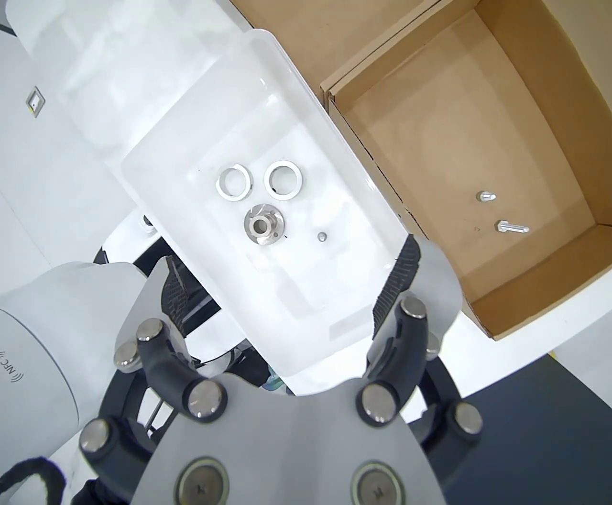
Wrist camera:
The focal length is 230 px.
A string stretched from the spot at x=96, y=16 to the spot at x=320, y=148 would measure 38cm.
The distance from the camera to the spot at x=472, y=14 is 23cm.
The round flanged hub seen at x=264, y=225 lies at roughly 31cm from the camera.
